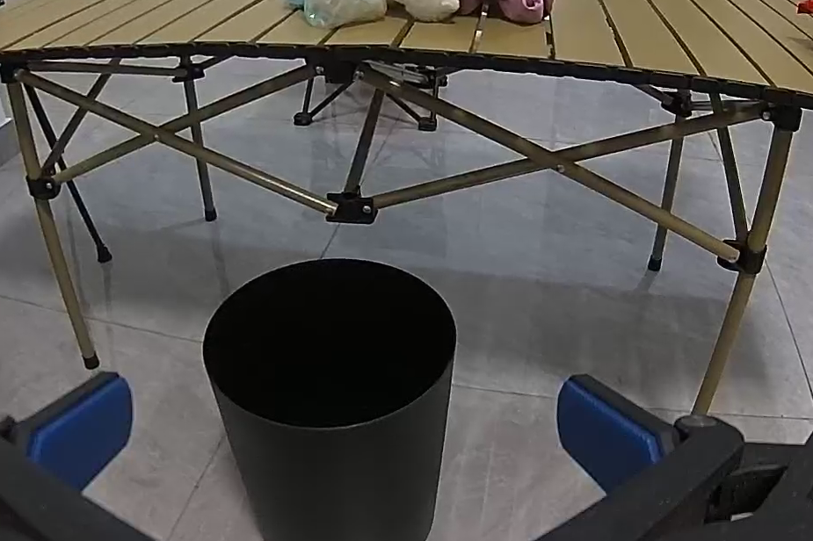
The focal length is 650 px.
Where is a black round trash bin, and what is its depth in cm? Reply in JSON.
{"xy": [328, 362], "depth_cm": 69.1}
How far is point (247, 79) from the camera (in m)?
1.922
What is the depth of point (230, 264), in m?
1.108
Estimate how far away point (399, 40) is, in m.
0.505
